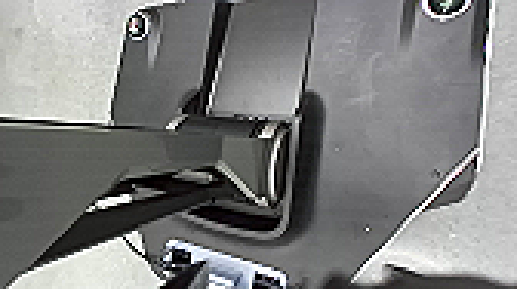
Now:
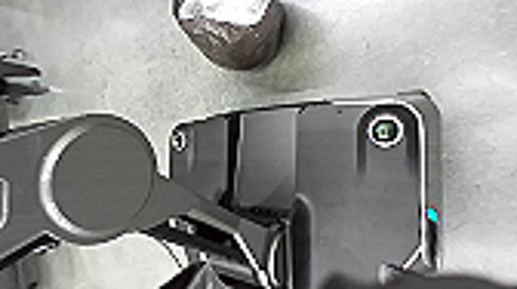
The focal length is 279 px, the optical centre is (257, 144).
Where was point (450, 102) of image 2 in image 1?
hidden
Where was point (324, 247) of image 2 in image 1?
[342, 152]
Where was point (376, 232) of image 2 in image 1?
[418, 129]
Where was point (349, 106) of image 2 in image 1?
out of view
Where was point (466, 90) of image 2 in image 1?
hidden
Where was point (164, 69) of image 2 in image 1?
out of view
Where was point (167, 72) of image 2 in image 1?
out of view
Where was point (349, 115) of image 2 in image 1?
out of view
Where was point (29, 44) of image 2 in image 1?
out of view
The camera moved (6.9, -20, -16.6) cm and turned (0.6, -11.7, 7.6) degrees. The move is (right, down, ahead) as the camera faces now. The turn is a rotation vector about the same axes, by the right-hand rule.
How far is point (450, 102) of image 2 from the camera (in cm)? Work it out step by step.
In image 1: hidden, so can't triangulate
Depth ~ 65.2 cm
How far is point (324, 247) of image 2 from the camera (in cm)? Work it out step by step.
In image 1: (342, 152)
Lens distortion: small
Without the rotation = (342, 152) rotated by (-0.6, 11.7, -7.6) degrees = (410, 139)
Shift in y = 139 - 247 = -108 px
Pixels from centre = 139 - 144 = -5 px
Depth = (focal length * move down - pixels from centre * move ahead) / shift = (279 * (-20) - (-5) * (-16.6)) / (-108) = (-5580 - 83) / (-108) = -5663 / (-108) = 52.4 cm
